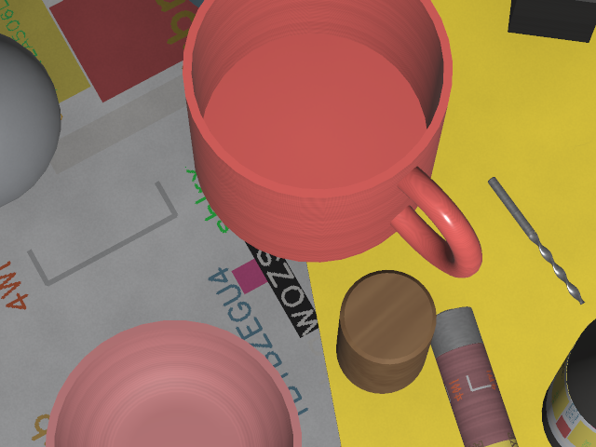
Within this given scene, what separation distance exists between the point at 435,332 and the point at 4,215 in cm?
16.6

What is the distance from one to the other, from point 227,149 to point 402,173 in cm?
10.4

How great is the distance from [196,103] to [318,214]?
0.057m

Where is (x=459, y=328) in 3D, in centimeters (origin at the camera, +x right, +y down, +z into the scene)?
(5.8, 3.7, 80.1)

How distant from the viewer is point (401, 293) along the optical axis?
0.764 meters

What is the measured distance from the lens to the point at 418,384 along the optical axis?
814 millimetres

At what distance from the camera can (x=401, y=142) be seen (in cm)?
83.3

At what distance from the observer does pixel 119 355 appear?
2.618 feet

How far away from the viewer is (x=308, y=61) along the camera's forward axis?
0.841 meters

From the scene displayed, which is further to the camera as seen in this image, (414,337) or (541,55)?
(541,55)

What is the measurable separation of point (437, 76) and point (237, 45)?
85 millimetres

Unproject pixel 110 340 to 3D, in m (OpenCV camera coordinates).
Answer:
(-0.066, 0.041, 0.792)

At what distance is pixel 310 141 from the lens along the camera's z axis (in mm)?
833

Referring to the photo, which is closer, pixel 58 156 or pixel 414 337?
pixel 414 337

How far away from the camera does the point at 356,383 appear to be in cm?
80.8

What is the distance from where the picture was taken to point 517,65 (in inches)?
33.30
